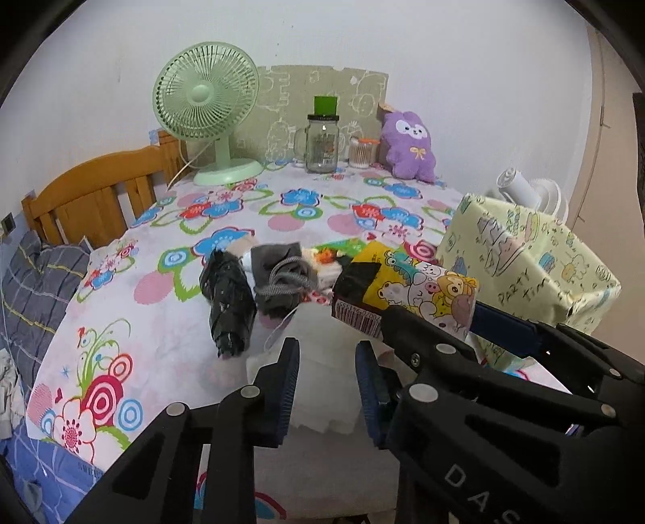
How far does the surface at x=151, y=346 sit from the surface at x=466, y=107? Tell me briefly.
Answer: Straight line: 93.0 centimetres.
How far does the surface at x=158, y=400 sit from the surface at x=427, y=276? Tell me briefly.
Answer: Straight line: 20.5 centimetres.
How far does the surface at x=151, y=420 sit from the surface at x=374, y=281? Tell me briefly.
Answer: Straight line: 18.6 centimetres.
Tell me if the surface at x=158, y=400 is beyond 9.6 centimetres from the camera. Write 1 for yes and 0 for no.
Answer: 1
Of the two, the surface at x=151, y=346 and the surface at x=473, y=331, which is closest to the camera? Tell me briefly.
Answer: That would be the surface at x=473, y=331.
